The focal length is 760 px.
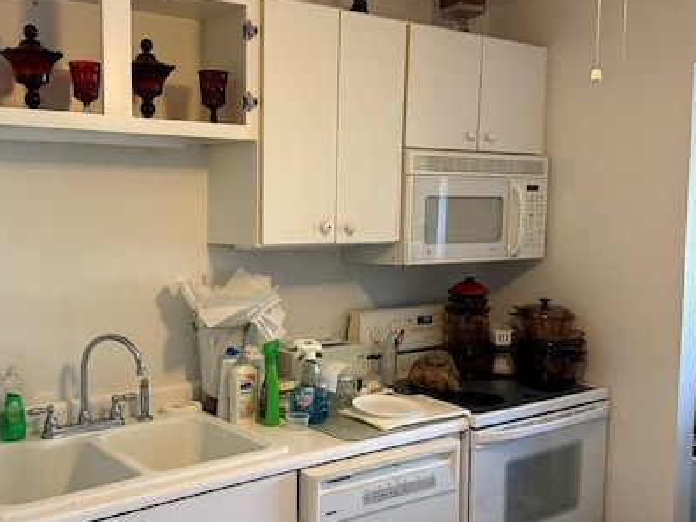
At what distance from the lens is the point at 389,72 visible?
2.62 metres

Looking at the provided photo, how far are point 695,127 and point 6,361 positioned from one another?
2409 mm

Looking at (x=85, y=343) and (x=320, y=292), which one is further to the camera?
(x=320, y=292)

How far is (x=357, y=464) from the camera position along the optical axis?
85.1 inches

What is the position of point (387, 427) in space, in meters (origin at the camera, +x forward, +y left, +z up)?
(2.32, -0.12, -0.51)

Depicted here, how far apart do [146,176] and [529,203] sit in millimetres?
1523

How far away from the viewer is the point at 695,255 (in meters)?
2.83

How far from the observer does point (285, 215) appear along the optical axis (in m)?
2.39

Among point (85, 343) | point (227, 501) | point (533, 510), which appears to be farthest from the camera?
point (533, 510)

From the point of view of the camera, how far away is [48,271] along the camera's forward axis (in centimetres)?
221

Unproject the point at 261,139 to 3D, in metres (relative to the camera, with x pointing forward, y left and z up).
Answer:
(2.32, 0.27, 0.37)

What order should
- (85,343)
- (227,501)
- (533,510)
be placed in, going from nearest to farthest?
1. (227,501)
2. (85,343)
3. (533,510)

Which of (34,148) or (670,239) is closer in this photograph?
(34,148)

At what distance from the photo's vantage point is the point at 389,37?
103 inches

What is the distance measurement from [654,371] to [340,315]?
1.15 m

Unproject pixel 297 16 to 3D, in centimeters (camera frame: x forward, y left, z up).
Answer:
(237, 16, 76)

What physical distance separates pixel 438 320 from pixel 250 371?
3.57 ft

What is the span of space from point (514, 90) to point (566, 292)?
32.5 inches

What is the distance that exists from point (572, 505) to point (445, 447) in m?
0.77

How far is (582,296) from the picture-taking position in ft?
10.1

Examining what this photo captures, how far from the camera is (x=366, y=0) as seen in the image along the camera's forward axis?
116 inches

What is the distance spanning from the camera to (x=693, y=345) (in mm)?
2863

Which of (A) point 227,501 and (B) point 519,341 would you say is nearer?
(A) point 227,501
